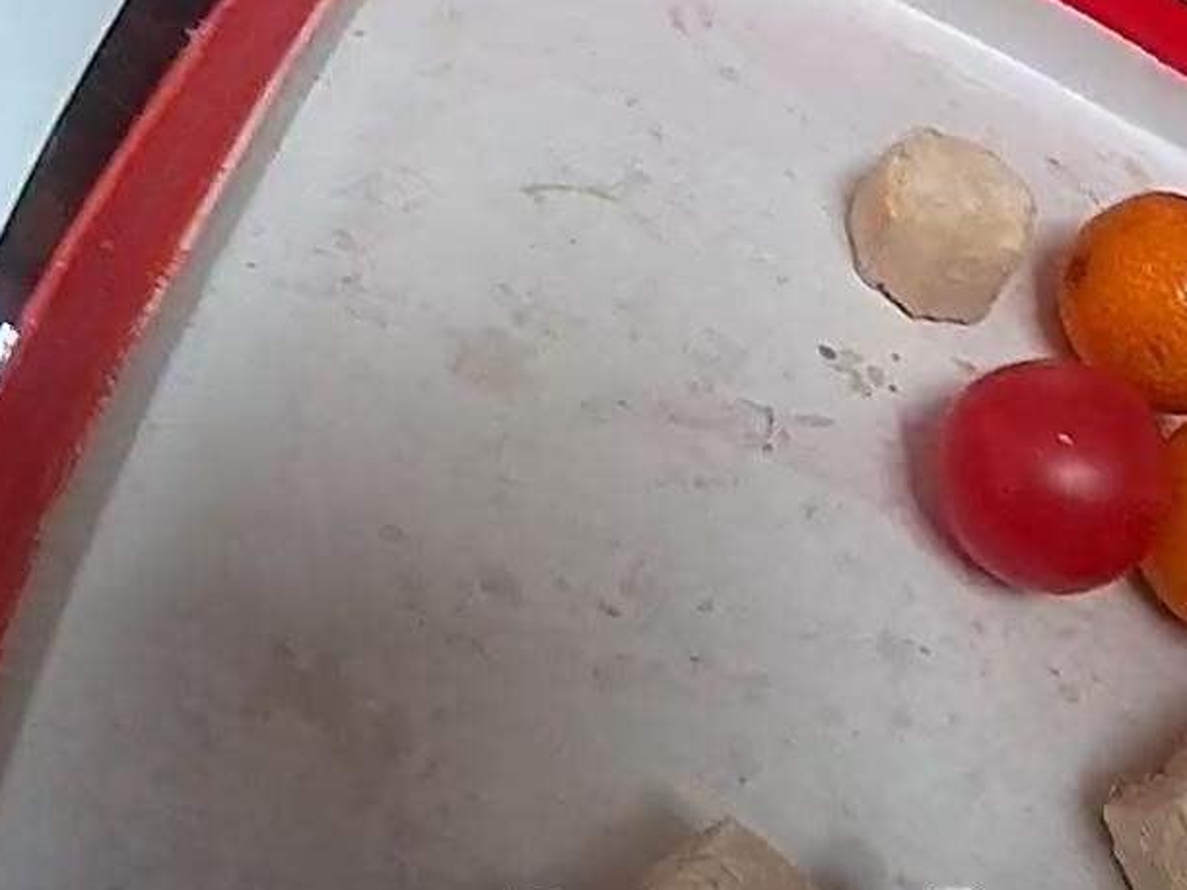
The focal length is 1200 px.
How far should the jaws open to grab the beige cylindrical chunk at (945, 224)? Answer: 2.6 centimeters or so.
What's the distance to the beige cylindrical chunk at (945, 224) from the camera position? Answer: The camera is 16.2 centimeters from the beige cylindrical chunk at (945, 224).
